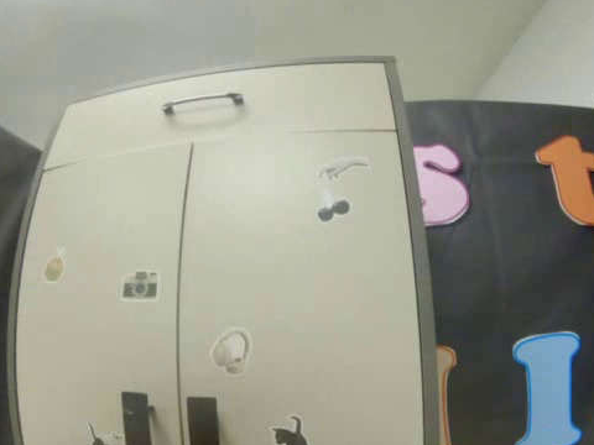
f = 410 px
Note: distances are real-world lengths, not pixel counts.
The distance separating the spot at (x=147, y=89) and the spot at (x=512, y=74) is roughly 1.906 metres.
The z-distance from the camera to the spot at (x=443, y=221) is 0.849 metres.
Looking at the spot at (x=332, y=443) and the spot at (x=209, y=219), what sits nearer the lens is the spot at (x=332, y=443).
Measured from the camera, the spot at (x=147, y=89) is 0.540 metres away.
